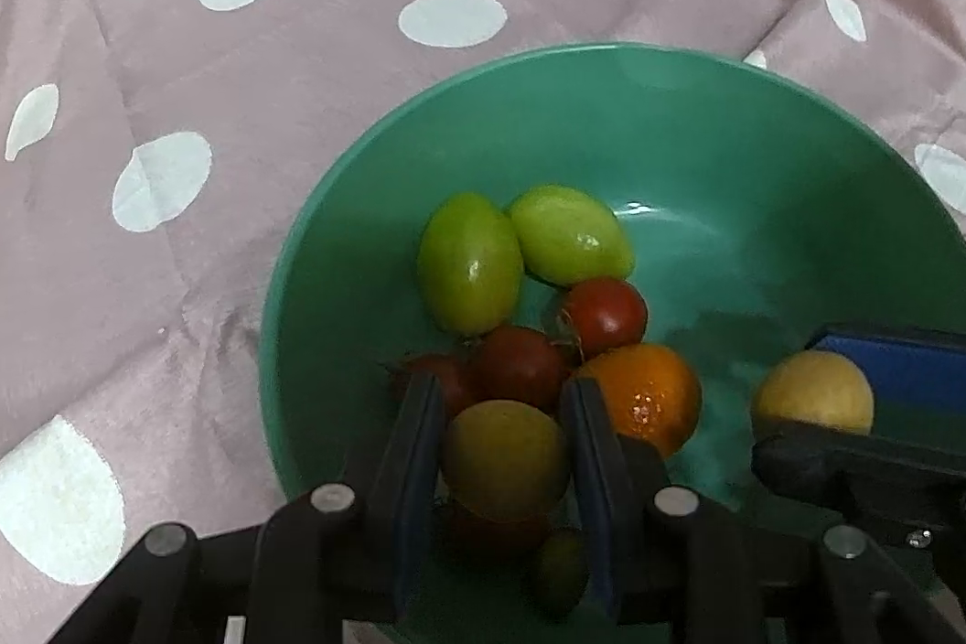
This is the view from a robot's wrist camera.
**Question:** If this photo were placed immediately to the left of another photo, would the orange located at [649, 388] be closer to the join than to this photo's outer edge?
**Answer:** yes

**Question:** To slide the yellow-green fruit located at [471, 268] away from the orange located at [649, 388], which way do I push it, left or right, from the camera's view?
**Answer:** left

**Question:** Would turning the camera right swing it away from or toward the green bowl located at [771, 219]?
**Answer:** toward

